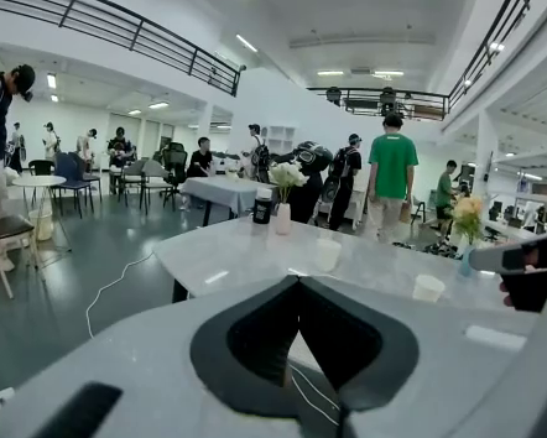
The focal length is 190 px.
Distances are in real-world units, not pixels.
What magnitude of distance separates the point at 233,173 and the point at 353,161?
178.4cm

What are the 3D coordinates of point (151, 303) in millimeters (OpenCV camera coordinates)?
(-853, 612, 1206)

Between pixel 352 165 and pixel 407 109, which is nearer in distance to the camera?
pixel 352 165

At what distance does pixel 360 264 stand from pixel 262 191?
513mm

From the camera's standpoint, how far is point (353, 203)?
3.35 metres

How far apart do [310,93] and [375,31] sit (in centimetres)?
373.6

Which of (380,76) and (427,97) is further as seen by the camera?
(380,76)

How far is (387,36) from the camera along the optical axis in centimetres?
354.1

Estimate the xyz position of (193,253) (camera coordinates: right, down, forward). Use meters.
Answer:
(-0.233, 0.103, 0.545)

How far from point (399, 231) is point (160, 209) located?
4.56m

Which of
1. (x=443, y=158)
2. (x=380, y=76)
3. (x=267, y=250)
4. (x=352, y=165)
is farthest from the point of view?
(x=380, y=76)

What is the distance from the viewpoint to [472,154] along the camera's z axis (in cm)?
336.8

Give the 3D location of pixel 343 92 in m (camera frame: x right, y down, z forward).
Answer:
(2.129, -3.937, 4.730)

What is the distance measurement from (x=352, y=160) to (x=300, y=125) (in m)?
1.83

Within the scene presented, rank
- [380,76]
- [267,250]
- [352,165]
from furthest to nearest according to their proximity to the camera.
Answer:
[380,76], [352,165], [267,250]

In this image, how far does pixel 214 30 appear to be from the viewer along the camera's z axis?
3.41 m

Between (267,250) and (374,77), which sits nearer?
(267,250)

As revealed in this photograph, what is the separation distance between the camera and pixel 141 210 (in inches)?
111.01

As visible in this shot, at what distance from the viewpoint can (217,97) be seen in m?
4.20

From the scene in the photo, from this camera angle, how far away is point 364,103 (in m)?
4.41

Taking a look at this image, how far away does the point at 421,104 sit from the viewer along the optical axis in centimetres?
357.2

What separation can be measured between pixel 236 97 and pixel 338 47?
4.27 meters

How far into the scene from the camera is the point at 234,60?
171.25 inches
